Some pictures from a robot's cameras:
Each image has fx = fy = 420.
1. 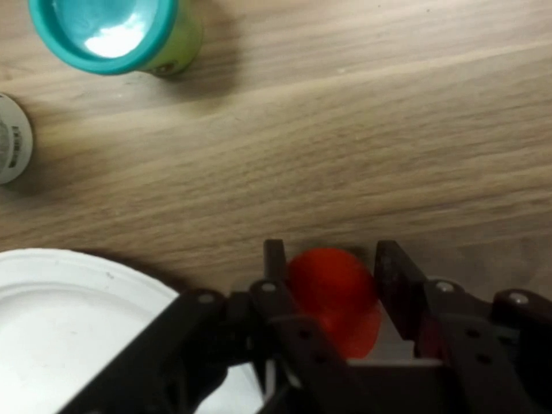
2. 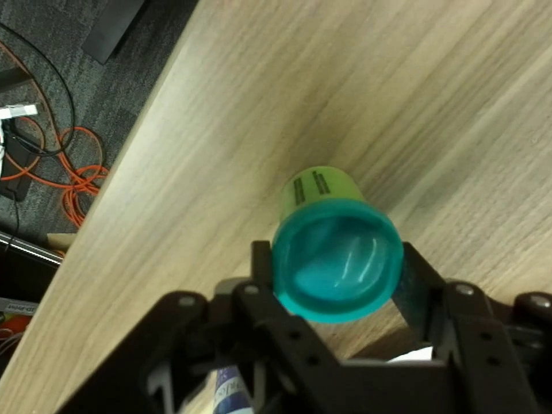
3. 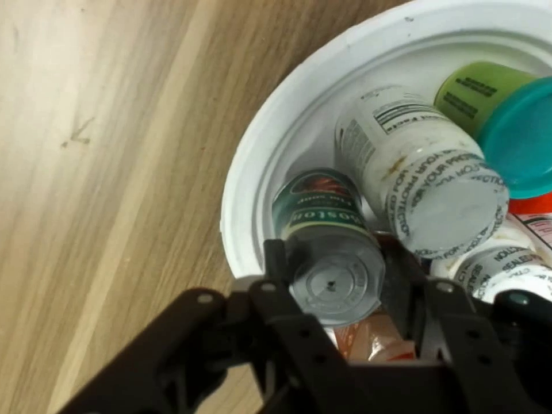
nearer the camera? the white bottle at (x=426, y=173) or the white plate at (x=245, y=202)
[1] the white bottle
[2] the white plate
[1] the white bottle
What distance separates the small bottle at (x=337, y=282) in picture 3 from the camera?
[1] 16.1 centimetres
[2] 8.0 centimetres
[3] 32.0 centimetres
[1] 16.1 centimetres
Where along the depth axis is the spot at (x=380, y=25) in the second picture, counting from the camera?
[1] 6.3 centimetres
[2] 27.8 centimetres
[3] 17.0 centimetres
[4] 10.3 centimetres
[3] 17.0 centimetres
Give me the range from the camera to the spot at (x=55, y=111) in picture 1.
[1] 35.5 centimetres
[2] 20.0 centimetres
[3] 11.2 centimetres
[2] 20.0 centimetres
